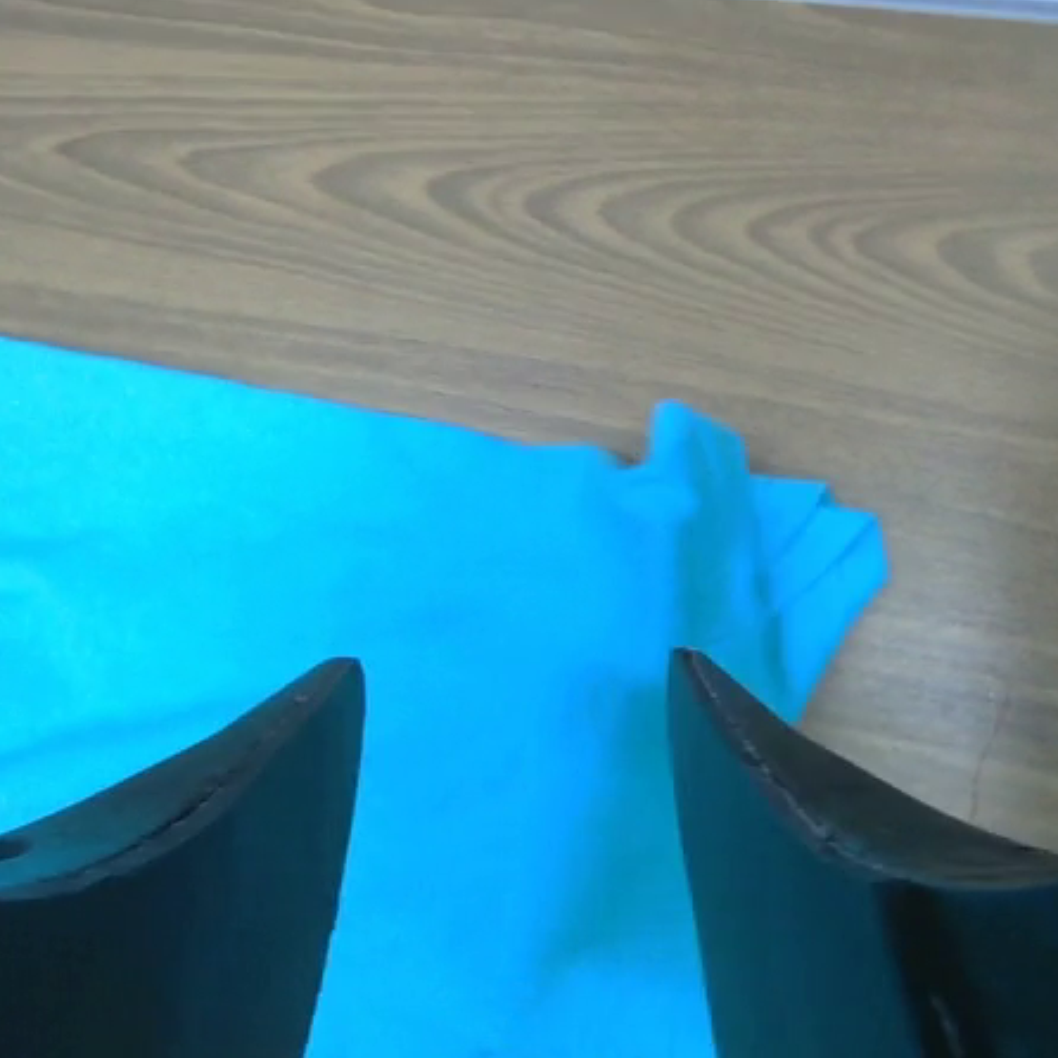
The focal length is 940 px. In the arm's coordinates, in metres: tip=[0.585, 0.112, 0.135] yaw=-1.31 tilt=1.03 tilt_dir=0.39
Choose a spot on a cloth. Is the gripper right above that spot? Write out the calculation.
Cloth: pixel (58, 561)
Where the gripper would land: (606, 683)
Offset right in the picture ~ -0.167 m
Offset up in the picture ~ 0.039 m
Picture right, in the arm's axes = (cos(yaw), sin(yaw)) = (cos(-1.31), sin(-1.31)) = (0.258, -0.966)
Picture up, in the arm's axes = (-sin(yaw), cos(yaw)) = (0.966, 0.258)
Move = offset right * picture right + offset up * picture up = -0.167 * (0.258, -0.966) + 0.039 * (0.966, 0.258) = (-0.005, 0.171) m
Goal = tip + move = (0.585, 0.112) + (-0.005, 0.171) = (0.580, 0.283) m
Distance to move = sqrt((-0.005)**2 + 0.171**2) = 0.171 m
Lined up (within 0.02 m)? 0.171 >= 0.02, so no
